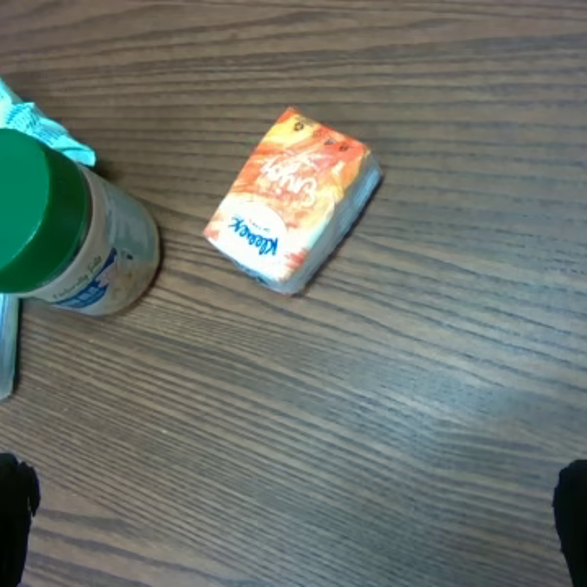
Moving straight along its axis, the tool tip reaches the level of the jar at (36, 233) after 4.8 inches.
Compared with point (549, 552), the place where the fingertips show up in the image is higher.
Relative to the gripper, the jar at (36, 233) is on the left.
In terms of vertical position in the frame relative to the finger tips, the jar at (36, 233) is further up.
